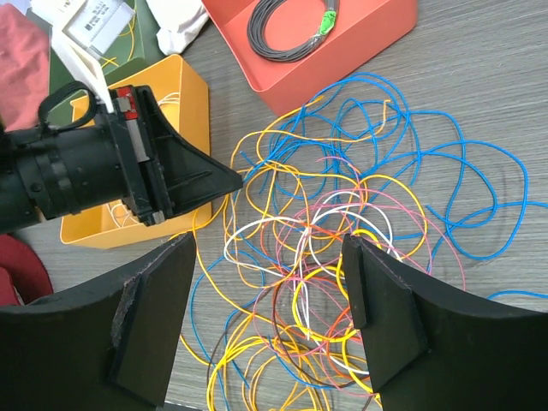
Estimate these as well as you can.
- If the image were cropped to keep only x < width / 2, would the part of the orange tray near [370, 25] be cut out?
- Yes.
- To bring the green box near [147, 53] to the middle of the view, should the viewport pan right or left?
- Left.
